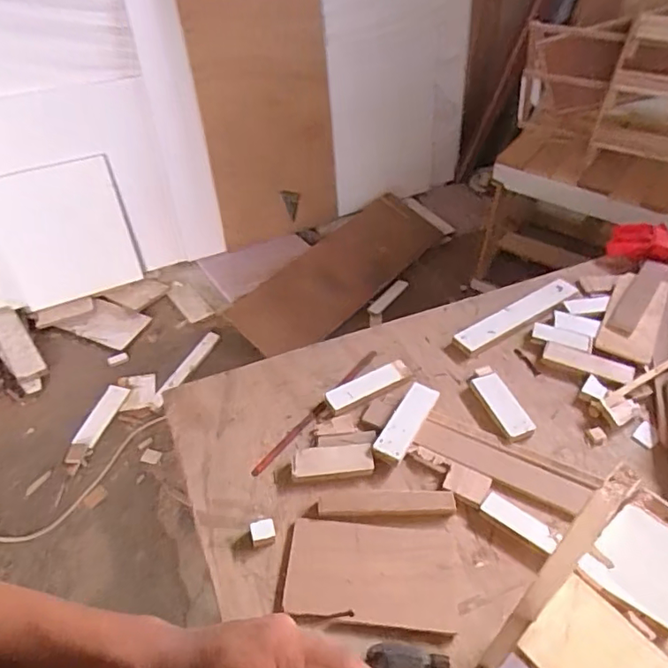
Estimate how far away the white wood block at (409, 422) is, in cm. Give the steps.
Endpoints: (427, 386), (384, 460)
Real span: about 13.1 cm
Span in pixels = sqrt((427 - 384)^2 + (460 - 386)^2) = 86 px
Focal length: about 540 px
Distance = focal length * real span / span in pixels = 540 * 13.1 / 86 = 82.3 cm
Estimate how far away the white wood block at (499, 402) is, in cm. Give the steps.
Endpoints: (480, 375), (525, 438)
Real span: about 12.3 cm
Span in pixels = sqrt((525 - 480)^2 + (438 - 375)^2) = 77 px
Distance = focal length * real span / span in pixels = 540 * 12.3 / 77 = 86.3 cm
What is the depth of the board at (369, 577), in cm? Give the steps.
Endpoints: (286, 565), (458, 585)
Real span: about 21.9 cm
Span in pixels = sqrt((458 - 286)^2 + (585 - 565)^2) = 173 px
Distance = focal length * real span / span in pixels = 540 * 21.9 / 173 = 68.4 cm
